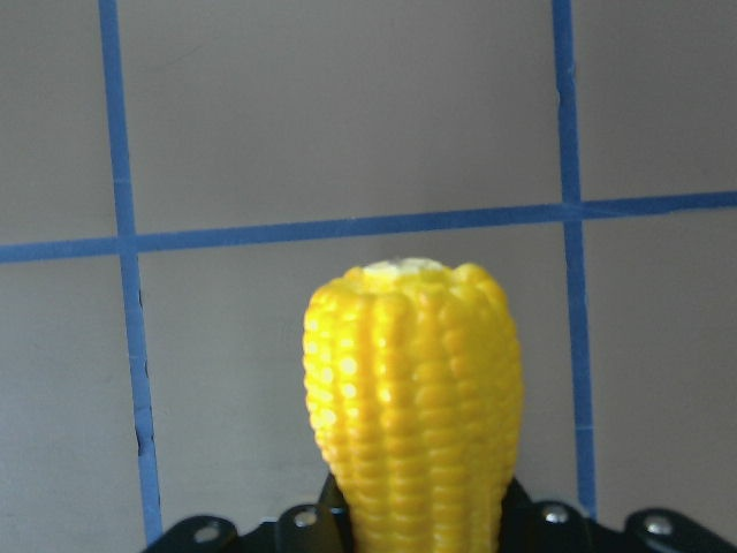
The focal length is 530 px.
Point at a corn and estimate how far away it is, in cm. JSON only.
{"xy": [412, 373], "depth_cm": 10.3}
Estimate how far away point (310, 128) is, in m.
0.280
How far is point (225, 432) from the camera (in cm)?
29.3
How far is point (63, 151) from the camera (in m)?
0.286
